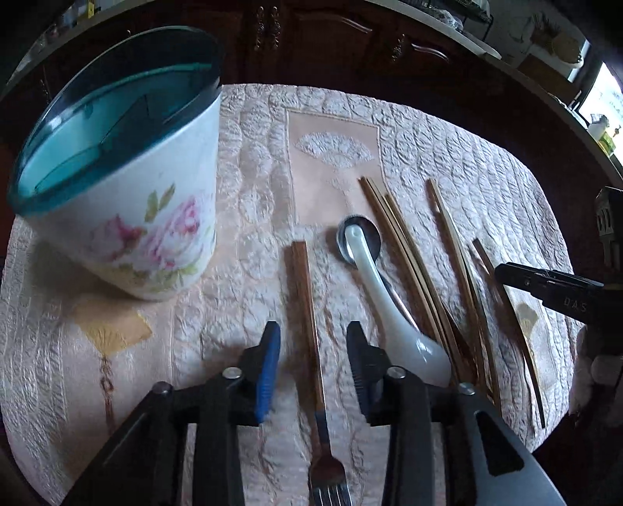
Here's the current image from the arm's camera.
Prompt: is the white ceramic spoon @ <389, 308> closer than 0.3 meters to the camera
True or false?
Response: True

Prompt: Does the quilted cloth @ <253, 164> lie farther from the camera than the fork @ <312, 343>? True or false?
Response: True

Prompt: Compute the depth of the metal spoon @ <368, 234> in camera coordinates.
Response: Around 0.194 meters

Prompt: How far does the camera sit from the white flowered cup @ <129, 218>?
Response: Around 0.069 meters

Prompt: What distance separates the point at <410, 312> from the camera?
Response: Around 0.178 meters

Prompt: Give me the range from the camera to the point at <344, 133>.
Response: Around 0.226 meters

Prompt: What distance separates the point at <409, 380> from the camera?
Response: Around 0.074 meters

